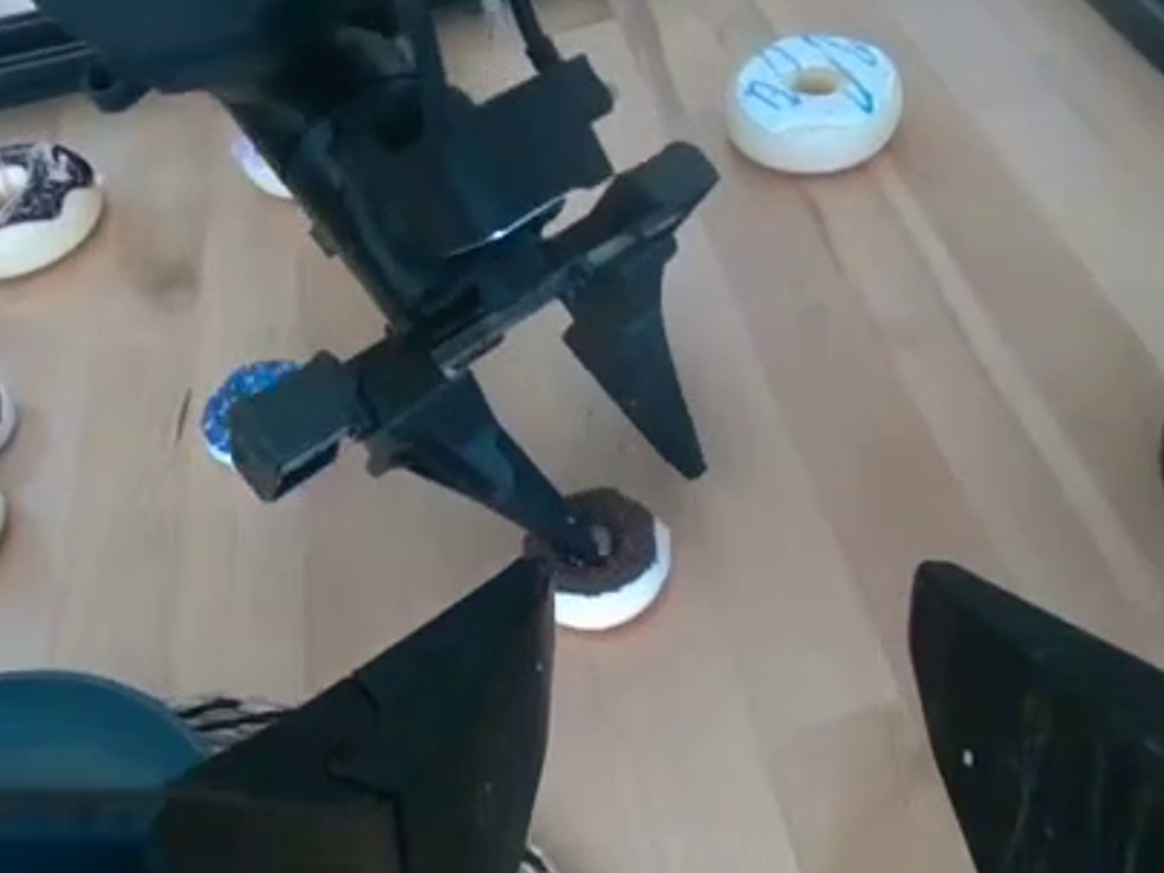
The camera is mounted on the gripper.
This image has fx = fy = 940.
Input: Measured side to side, is the white donut located at <815, 99> larger than 0.1 metres?
Output: no
Input: What is the distance between the camera and the white donut located at <815, 99>? In m, please. Leave out the unit.
Output: 0.437
